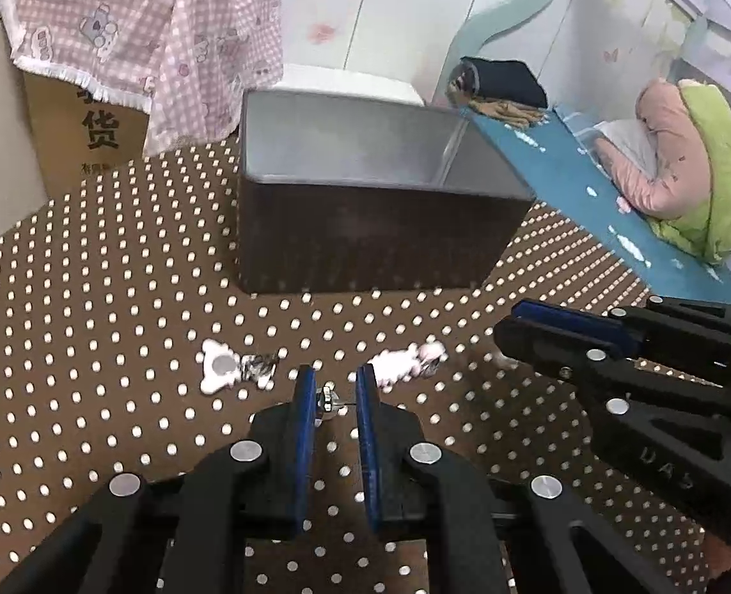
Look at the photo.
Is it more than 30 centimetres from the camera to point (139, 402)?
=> Nope.
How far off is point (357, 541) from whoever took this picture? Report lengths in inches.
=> Looks like 5.1 inches.
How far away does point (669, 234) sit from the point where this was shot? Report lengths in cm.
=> Roughly 105.5 centimetres.
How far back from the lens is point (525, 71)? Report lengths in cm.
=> I'd say 121.3 centimetres.
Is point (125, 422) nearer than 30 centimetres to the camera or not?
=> Yep.
